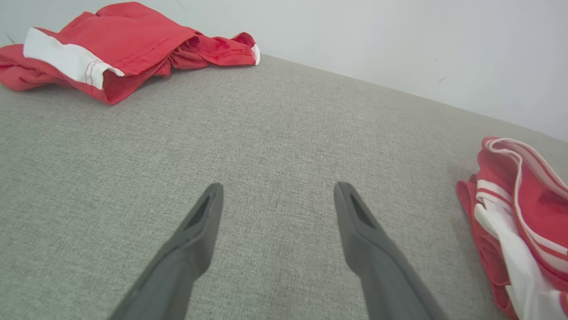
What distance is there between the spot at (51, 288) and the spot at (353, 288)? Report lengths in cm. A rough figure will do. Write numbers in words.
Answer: seventeen centimetres
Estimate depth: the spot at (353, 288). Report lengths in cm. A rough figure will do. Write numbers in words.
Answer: sixteen centimetres
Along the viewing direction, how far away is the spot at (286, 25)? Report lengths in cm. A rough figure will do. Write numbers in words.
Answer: fifty-eight centimetres
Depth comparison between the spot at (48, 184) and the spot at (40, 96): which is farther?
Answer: the spot at (40, 96)
